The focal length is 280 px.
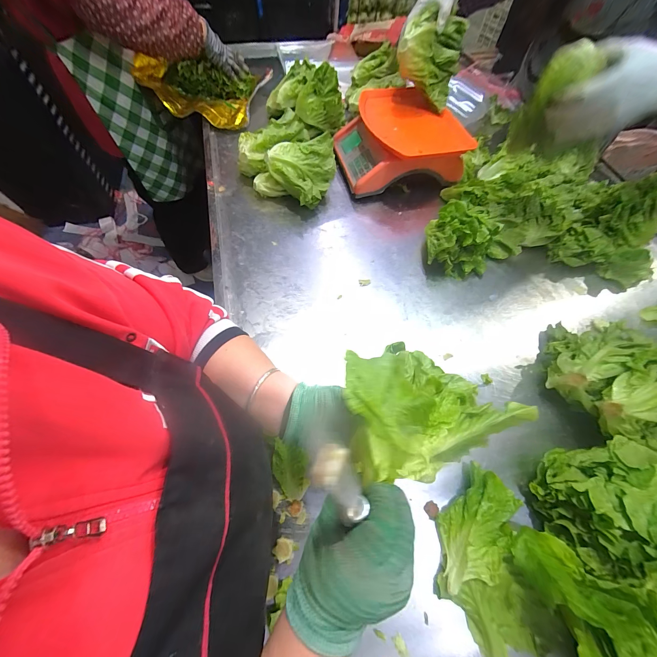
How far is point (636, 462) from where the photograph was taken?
34.7 centimetres

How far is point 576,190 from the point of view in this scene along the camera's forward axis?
720 mm

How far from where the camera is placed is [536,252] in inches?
26.03

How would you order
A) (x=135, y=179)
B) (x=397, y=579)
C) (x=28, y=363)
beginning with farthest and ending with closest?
(x=135, y=179) → (x=397, y=579) → (x=28, y=363)

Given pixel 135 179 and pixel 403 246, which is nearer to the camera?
pixel 403 246

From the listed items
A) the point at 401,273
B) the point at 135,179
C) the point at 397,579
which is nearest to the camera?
the point at 397,579

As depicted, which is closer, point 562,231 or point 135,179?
point 562,231

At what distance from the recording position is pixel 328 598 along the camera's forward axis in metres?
0.18

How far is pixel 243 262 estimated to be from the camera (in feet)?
1.99

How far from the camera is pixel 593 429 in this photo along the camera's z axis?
45.6cm

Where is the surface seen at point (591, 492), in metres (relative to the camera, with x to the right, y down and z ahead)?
(0.313, 0.195, 0.331)

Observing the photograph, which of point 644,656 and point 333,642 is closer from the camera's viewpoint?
point 333,642

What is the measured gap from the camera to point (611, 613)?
26.4 centimetres

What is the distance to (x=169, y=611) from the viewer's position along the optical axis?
6.30 inches

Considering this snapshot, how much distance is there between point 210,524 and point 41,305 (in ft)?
0.57

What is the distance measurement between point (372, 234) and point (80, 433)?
2.103 ft

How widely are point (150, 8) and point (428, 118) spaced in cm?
71.3

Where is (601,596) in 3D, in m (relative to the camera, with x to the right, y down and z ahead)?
(0.277, 0.272, 0.283)

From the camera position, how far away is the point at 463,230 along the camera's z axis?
0.55m

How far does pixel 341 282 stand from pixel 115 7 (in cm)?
78.1

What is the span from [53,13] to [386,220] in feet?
3.03

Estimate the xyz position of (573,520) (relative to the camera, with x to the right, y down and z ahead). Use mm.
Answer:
(312, 244, 354)

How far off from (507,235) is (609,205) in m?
0.19
